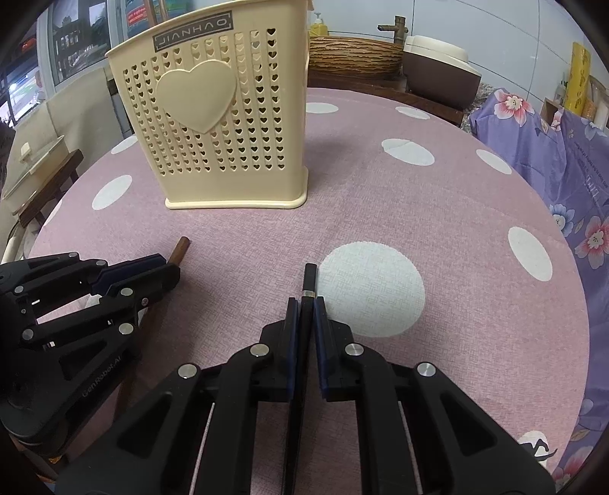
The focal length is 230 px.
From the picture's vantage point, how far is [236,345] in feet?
0.39

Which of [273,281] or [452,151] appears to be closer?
[273,281]

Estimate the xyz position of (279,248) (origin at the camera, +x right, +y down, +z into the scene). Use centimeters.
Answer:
(-1.7, 0.2, 16.1)

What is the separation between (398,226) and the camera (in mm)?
174

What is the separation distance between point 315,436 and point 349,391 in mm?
53

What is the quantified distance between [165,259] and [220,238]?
47 mm

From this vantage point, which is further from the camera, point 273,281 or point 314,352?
point 273,281

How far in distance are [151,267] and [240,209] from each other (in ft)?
0.28

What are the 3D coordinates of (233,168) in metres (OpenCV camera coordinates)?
(-0.053, -0.058, 0.162)

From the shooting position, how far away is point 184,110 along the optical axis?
119 mm

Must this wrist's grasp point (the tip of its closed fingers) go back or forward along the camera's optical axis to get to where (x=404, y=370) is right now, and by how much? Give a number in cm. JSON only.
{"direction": "back", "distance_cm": 6.1}

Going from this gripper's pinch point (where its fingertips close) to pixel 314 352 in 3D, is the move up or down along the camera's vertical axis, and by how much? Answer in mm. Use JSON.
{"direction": "down", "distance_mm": 20}

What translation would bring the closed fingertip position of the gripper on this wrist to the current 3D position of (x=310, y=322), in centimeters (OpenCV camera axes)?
(0.2, 0.4, -1.0)

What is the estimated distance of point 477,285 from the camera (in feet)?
0.45

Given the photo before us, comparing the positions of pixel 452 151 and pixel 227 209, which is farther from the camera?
pixel 452 151

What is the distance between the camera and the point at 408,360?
0.358 feet

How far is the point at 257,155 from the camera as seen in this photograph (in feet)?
0.50

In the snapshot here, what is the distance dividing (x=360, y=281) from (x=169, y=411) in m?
0.12

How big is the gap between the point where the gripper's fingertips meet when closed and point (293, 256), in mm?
41

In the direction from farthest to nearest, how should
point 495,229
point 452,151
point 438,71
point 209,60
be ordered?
point 438,71, point 452,151, point 495,229, point 209,60

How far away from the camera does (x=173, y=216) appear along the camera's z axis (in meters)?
0.18

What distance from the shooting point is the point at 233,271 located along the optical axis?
149 millimetres

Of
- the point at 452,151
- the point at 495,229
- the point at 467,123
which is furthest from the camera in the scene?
the point at 467,123

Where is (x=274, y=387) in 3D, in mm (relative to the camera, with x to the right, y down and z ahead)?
(-9, 43, 61)

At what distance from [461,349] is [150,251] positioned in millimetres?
234

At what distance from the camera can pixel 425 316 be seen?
12.5 centimetres
